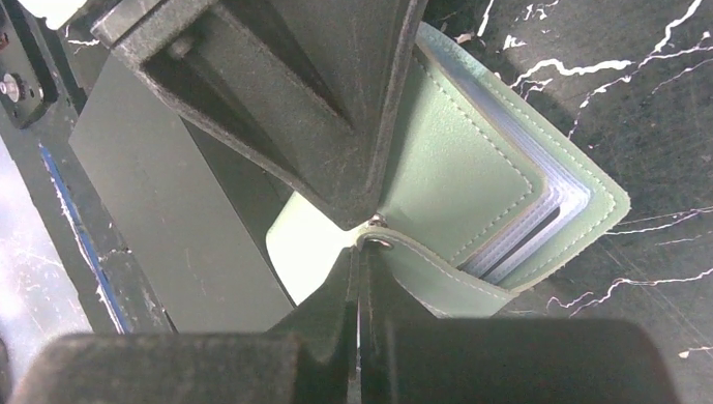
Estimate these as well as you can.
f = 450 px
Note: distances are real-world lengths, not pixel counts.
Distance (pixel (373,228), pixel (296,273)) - 5.1 centimetres
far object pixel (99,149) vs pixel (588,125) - pixel (99,149)
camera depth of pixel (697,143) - 11.4 centimetres
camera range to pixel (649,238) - 12.7 centimetres
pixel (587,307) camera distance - 14.3 centimetres
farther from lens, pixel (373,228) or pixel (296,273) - pixel (296,273)
